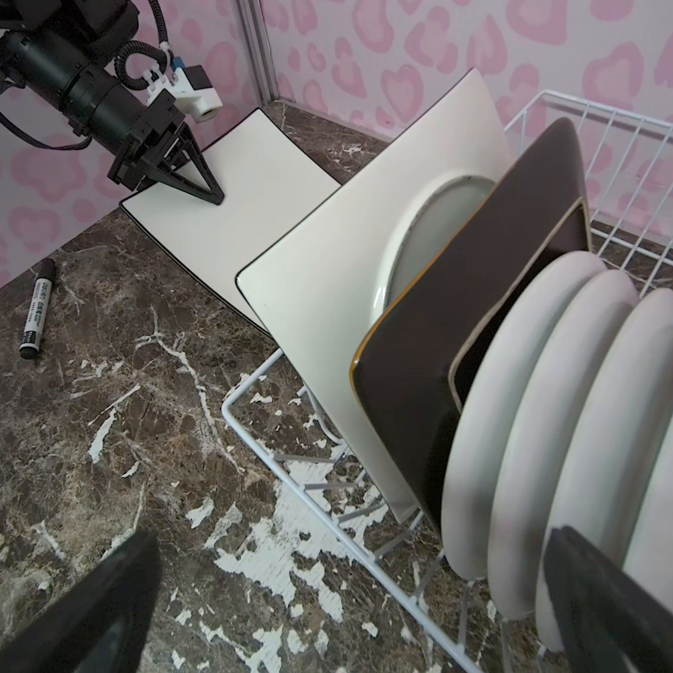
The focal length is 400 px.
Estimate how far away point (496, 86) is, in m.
0.487
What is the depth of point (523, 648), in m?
0.263
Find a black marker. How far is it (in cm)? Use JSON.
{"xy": [33, 328], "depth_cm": 44.2}
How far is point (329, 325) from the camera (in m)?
0.193
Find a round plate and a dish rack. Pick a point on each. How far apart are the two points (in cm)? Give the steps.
Round plate: at (594, 316), depth: about 18.5 cm
Dish rack: at (660, 242), depth: about 44.8 cm
Offset in the image plane: about 25.3 cm
Depth offset = 44.8 - 18.5 = 26.3 cm
Total distance = sqrt(offset in the image plane^2 + depth offset^2) = sqrt(25.3^2 + 26.3^2) = 36.5 cm
